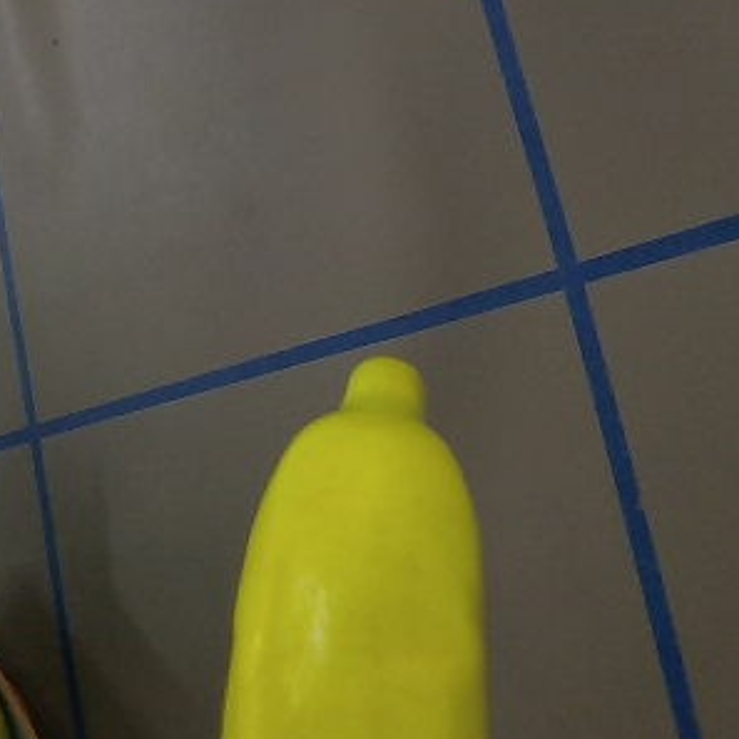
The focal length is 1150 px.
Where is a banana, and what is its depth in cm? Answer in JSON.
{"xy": [357, 675], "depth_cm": 13.0}
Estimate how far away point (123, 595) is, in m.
0.710
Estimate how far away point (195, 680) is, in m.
0.668
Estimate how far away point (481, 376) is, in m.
0.548
